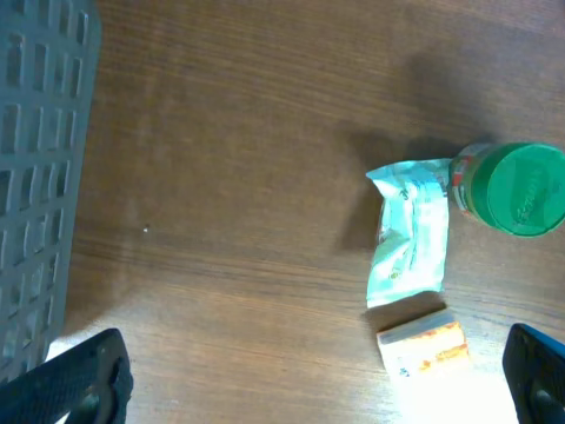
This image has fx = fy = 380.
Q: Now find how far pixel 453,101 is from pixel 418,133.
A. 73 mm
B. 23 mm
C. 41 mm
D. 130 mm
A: C.
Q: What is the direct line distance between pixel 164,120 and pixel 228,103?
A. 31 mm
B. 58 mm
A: B.
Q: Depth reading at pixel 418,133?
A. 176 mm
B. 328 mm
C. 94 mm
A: B.
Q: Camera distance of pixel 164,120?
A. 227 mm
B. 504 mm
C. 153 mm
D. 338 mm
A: D.
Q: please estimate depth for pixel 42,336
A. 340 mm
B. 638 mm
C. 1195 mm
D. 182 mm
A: A.
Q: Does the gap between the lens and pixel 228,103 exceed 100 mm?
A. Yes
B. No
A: A.
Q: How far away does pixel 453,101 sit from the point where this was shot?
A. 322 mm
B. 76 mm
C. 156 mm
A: A.
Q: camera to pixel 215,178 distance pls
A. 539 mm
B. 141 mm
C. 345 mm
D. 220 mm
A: C.
